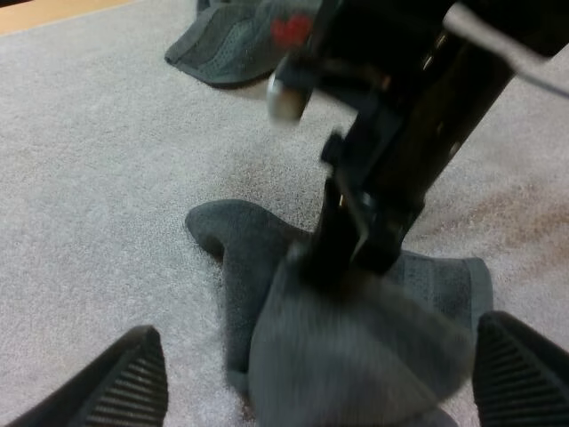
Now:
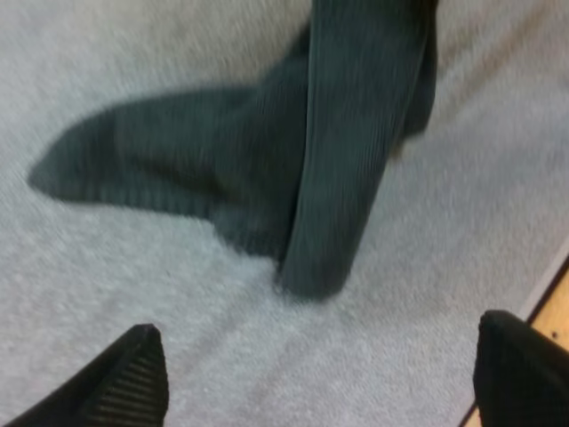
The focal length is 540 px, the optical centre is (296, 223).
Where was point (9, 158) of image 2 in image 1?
[173, 213]
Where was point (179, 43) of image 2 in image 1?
[322, 165]
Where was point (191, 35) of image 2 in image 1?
hidden
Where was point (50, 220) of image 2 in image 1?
[187, 264]
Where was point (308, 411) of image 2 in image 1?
out of view
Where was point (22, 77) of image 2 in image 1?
[201, 161]
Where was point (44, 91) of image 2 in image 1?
[214, 174]
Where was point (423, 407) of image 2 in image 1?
out of view
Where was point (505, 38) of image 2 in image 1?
out of view
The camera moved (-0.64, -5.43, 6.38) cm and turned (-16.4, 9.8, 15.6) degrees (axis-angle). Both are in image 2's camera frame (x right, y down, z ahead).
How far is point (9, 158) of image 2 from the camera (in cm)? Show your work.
Same point in image 1: (173, 213)
Lens distortion: small
Corrected for the turn = (173, 213) rotated by (16.4, -9.8, -15.6) degrees = (44, 101)
Disparity in y = 101 - 158 = -57 px
Pixels from centre = 101 - 223 = -122 px
Depth = (focal length * move down - pixels from centre * move ahead) / disparity = (540 * (-5.43) - (-122) * 6.38) / (-57) = (-2932.2 - (-778.36)) / (-57) = -2153.84 / (-57) = 37.8 cm
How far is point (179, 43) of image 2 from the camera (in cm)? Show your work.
Same point in image 1: (322, 165)
Lens distortion: small
Corrected for the turn = (322, 165) rotated by (16.4, -9.8, -15.6) degrees = (188, 7)
Disparity in y = 7 - 43 = -36 px
Pixels from centre = 7 - 223 = -216 px
Depth = (focal length * move down - pixels from centre * move ahead) / disparity = (540 * (-5.43) - (-216) * 6.38) / (-36) = (-2932.2 - (-1378.08)) / (-36) = -1554.12 / (-36) = 43.2 cm
